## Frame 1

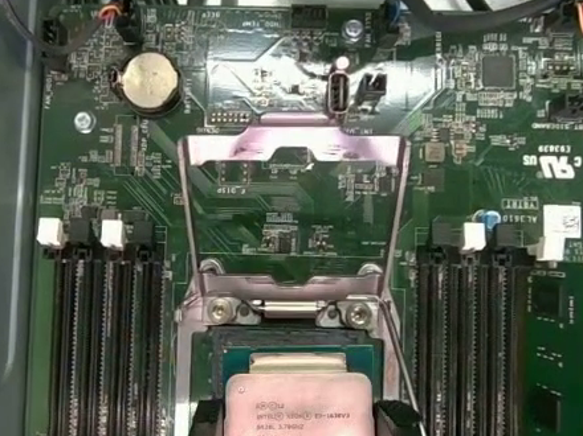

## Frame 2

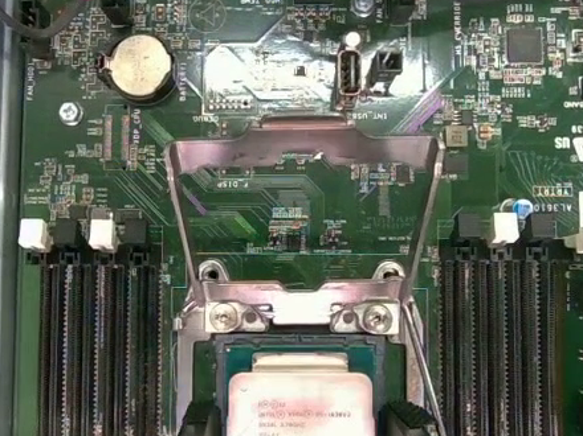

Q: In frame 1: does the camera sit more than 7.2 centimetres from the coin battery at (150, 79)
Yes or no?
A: Yes
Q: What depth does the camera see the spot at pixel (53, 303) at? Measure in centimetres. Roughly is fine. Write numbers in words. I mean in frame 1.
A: Eighteen centimetres
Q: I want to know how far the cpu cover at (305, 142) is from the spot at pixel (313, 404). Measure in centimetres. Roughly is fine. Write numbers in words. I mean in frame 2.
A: Eight centimetres
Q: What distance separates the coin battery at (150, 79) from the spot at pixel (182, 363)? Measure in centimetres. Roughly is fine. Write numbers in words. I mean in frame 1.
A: Ten centimetres
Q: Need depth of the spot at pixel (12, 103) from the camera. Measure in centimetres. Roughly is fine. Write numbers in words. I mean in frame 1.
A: Seventeen centimetres
